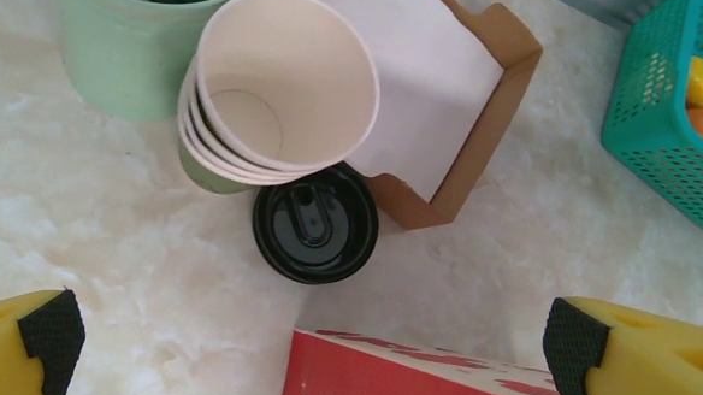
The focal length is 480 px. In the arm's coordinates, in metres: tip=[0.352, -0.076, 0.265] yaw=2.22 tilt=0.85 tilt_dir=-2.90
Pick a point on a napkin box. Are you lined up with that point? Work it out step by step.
Napkin box: at (508, 45)
Spot straight below the gripper: (155, 301)
Offset right in the picture ≈ 0.295 m
Offset up in the picture ≈ 0.233 m
Picture right, in the arm's axes = (cos(yaw), sin(yaw)) = (cos(2.22), sin(2.22)) = (-0.605, 0.797)
Picture up, in the arm's axes = (-sin(yaw), cos(yaw)) = (-0.797, -0.605)
Move = offset right × picture right + offset up × picture up = 0.295 × (-0.605, 0.797) + 0.233 × (-0.797, -0.605) = (-0.364, 0.094) m
Goal = tip + move = (0.352, -0.076) + (-0.364, 0.094) = (-0.012, 0.018) m
Distance to move = √((-0.364)² + 0.094²) = 0.376 m
Lined up (within 0.02 m)? 0.376 ≥ 0.02, so no
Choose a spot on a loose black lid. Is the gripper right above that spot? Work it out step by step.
Loose black lid: at (315, 225)
Spot straight below the gripper: (155, 301)
Offset right in the picture ≈ 0.105 m
Offset up in the picture ≈ 0.054 m
Picture right, in the arm's axes = (cos(yaw), sin(yaw)) = (cos(2.22), sin(2.22)) = (-0.605, 0.797)
Picture up, in the arm's axes = (-sin(yaw), cos(yaw)) = (-0.797, -0.605)
Move = offset right × picture right + offset up × picture up = 0.105 × (-0.605, 0.797) + 0.054 × (-0.797, -0.605) = (-0.107, 0.051) m
Goal = tip + move = (0.352, -0.076) + (-0.107, 0.051) = (0.245, -0.025) m
Distance to move = √((-0.107)² + 0.051²) = 0.119 m
Lined up (within 0.02 m)? 0.119 ≥ 0.02, so no
